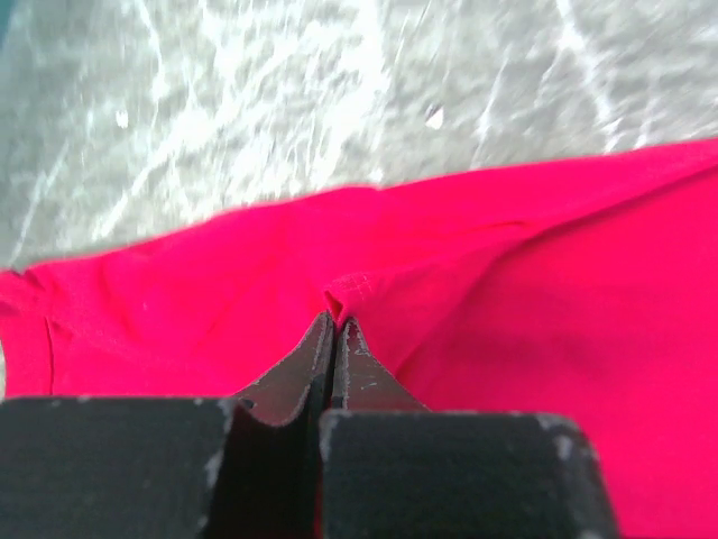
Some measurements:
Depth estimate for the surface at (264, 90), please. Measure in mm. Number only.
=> 246
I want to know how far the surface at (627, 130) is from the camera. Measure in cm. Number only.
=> 24
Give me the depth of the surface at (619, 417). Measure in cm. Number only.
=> 23
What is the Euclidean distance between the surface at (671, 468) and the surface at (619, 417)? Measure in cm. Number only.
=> 4
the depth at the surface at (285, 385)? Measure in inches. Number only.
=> 3
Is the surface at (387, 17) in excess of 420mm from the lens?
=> No.
